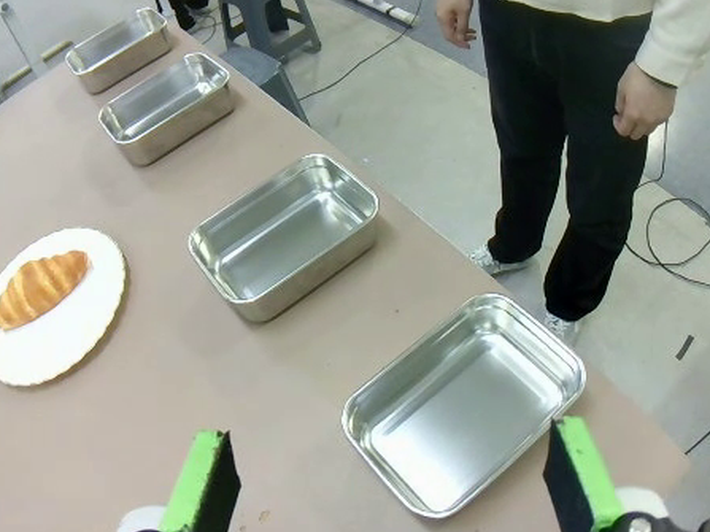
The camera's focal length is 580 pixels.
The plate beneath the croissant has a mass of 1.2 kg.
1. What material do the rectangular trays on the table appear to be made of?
Shiny metal
2. Tell me how far into the scene the bread at [40, 288] sits, measured from the camera. A rough figure will do.
0.62 meters
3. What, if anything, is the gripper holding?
Nothing
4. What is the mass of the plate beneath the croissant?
The plate has a mass of 1.2 kg.
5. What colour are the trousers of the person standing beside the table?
The person's trousers are black.
6. Ranking the point at [586, 91] and the point at [335, 292] by distance from the camera, which comes out farther?
the point at [586, 91]
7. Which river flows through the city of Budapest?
The Danube
